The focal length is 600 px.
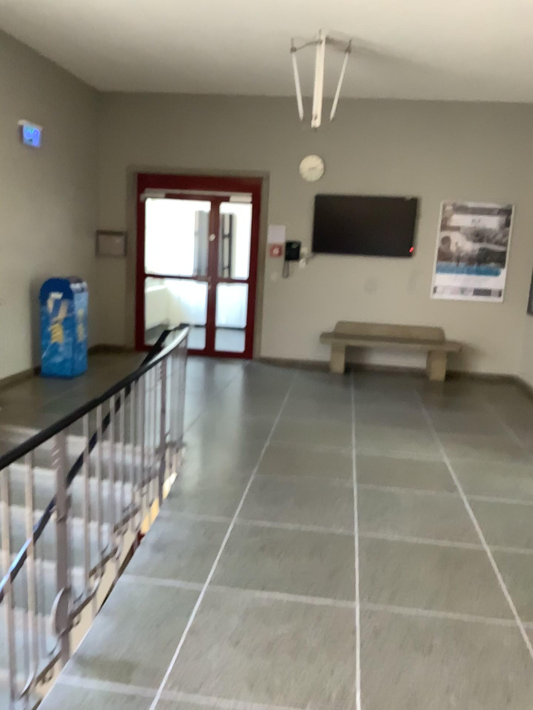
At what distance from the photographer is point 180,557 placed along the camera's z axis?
116 inches

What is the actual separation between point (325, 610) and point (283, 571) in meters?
0.34

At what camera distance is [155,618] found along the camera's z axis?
2453 millimetres

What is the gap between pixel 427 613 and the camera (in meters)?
2.57

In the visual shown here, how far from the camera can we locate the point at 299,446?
4.63 metres

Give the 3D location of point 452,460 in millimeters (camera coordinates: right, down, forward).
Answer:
(1388, 841, 4422)

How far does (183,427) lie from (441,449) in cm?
208

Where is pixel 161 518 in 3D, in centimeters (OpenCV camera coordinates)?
(-59, 97, 337)

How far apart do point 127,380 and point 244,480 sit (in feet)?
4.10

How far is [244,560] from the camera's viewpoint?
9.64 ft

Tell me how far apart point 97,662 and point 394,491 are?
2216 mm

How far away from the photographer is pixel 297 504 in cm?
359

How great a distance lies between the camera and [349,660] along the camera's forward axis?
7.40ft

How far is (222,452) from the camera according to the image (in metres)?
4.43

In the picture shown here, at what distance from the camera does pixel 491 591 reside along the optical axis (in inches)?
109

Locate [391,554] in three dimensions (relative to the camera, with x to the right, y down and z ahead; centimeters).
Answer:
(65, 106, 305)
